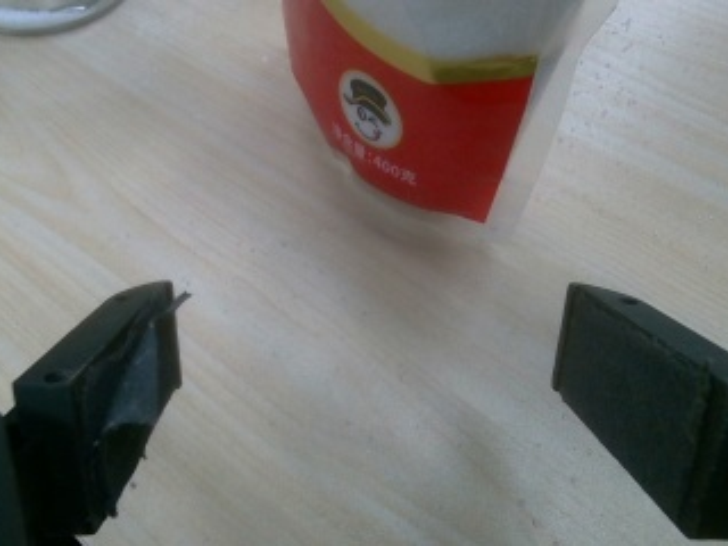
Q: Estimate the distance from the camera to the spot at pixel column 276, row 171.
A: 0.171 m
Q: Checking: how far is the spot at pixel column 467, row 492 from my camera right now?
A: 0.125 m
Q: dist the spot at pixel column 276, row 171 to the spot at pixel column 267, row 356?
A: 0.068 m
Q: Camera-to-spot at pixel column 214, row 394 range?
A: 0.132 m
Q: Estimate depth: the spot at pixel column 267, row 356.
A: 0.138 m
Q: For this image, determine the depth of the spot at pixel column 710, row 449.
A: 0.069 m
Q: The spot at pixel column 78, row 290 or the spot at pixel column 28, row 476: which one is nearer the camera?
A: the spot at pixel column 28, row 476
